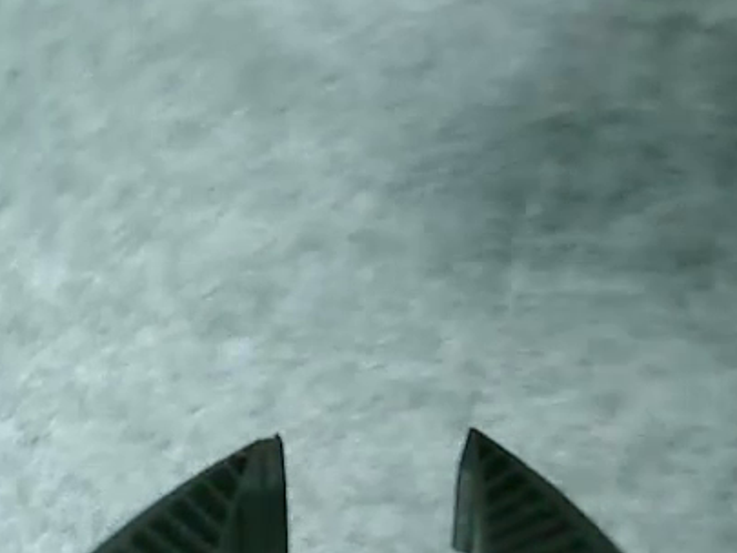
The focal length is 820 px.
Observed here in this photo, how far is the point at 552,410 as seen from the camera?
0.202m

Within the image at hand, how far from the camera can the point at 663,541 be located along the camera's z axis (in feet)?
0.675

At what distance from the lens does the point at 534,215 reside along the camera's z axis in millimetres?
196

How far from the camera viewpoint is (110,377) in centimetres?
20.8

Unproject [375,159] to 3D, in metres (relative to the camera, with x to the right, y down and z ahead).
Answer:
(0.002, -0.028, 0.195)

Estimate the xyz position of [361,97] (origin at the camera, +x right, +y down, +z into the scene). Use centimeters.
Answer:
(-0.2, -4.2, 19.3)

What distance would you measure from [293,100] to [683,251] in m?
0.097

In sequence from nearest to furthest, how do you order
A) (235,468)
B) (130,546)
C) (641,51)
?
(130,546)
(235,468)
(641,51)

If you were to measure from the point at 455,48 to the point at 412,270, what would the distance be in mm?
52

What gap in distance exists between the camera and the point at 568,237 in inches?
7.72

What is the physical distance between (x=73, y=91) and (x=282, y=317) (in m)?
0.074

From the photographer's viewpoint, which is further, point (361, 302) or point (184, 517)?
point (361, 302)

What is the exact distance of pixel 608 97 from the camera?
7.51 inches

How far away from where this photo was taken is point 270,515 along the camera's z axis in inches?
4.69

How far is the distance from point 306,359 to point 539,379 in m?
0.057

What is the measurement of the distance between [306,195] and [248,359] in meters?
0.044

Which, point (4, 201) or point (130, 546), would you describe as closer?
point (130, 546)

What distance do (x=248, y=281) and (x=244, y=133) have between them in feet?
0.116

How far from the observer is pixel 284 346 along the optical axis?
20.4 cm

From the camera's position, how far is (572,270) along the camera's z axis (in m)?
0.197

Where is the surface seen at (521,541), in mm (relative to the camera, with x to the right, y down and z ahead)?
(19, 34, 103)

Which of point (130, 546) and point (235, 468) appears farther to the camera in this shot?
point (235, 468)

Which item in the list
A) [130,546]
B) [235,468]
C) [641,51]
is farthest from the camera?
[641,51]
